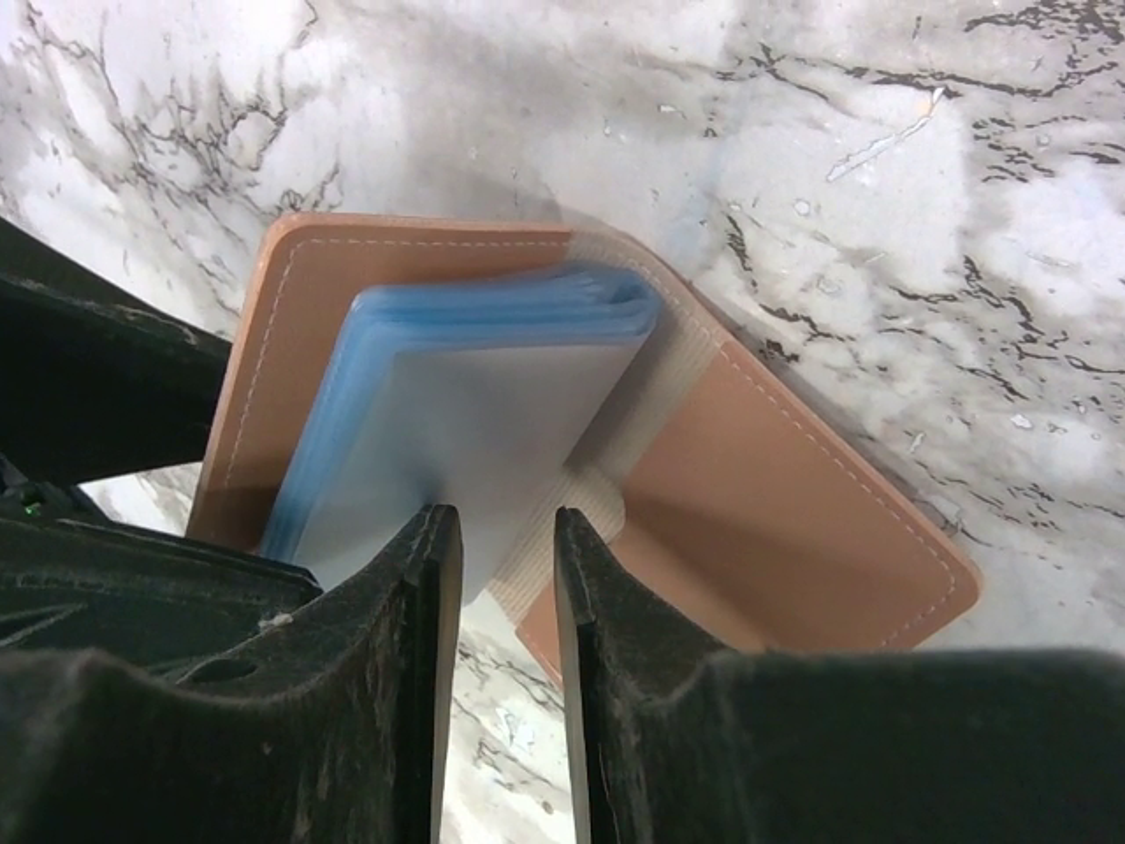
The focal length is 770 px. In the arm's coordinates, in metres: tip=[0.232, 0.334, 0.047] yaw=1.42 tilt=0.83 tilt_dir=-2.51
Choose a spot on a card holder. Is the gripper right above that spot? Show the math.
Card holder: at (747, 514)
Where the gripper would land: (599, 472)
Error right in the image ≈ 0.036 m
Error up in the image ≈ -0.001 m
Image right, in the arm's axes = (cos(yaw), sin(yaw)) = (cos(1.42), sin(1.42)) = (0.150, 0.989)
Image up, in the arm's axes = (-sin(yaw), cos(yaw)) = (-0.989, 0.150)
Move = error right × image right + error up × image up = 0.036 × (0.150, 0.989) + (-0.001) × (-0.989, 0.150) = (0.006, 0.035) m
New position = tip + move = (0.232, 0.334) + (0.006, 0.035) = (0.238, 0.369) m
Distance to move = √(0.006² + 0.035²) = 0.036 m
Lined up (within 0.02 m)? 0.036 ≥ 0.02, so no
